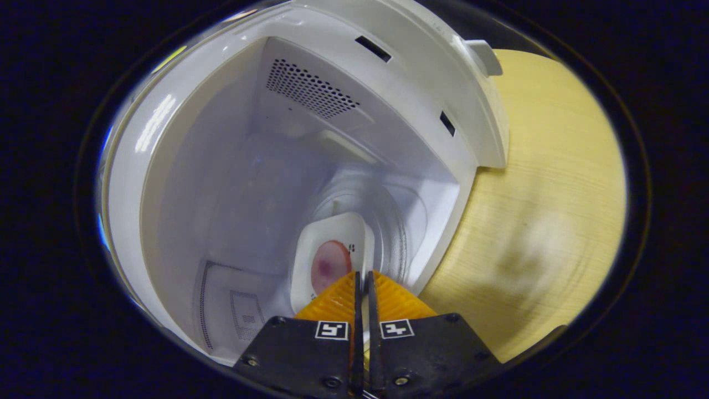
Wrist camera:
[request] Camera distance of point (355, 332)?
[reply] 0.062 metres
[request] What's the camera depth reading for point (489, 214)?
[reply] 0.143 metres
[request] From where this photo was taken, how far away is point (435, 234)?
[reply] 0.142 metres
[request] Which is farther from the spot the photo was taken from, point (480, 162) or point (407, 82)?
[reply] point (480, 162)
[request] Could you estimate how far point (352, 294) is from the camera?
[reply] 0.100 metres
